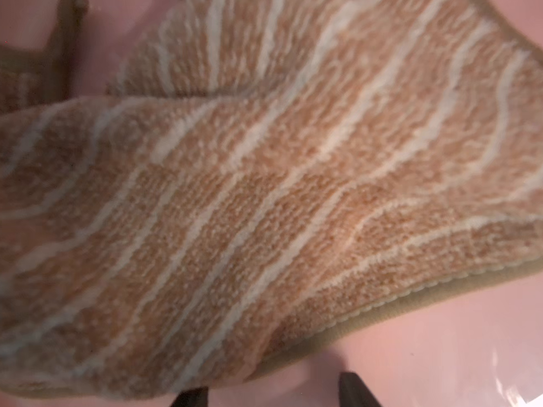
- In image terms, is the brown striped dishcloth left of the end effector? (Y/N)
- N
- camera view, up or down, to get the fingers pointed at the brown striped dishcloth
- Up
